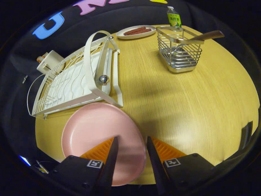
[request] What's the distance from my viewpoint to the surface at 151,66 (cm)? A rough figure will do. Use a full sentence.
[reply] From where the picture was taken, the surface at 151,66 is about 22 cm away.
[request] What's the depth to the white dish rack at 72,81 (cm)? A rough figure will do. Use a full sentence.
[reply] The distance from the camera to the white dish rack at 72,81 is 29 cm.
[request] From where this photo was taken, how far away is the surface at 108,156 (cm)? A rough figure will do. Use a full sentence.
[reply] The estimated depth of the surface at 108,156 from the camera is 8 cm.
